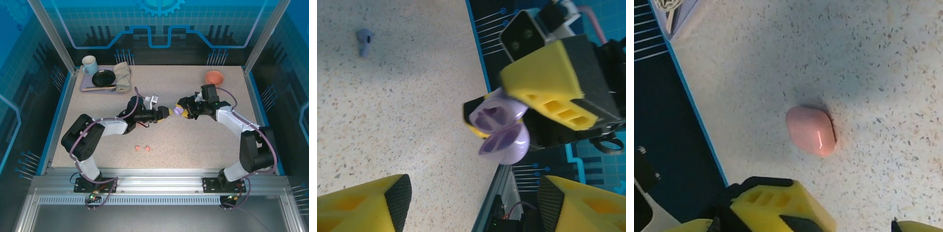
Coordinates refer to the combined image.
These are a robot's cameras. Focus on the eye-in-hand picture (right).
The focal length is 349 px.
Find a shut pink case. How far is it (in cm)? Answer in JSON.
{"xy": [811, 130], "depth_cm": 31.2}
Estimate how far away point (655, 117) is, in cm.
74.7
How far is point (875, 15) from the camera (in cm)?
22.7
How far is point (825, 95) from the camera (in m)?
0.309
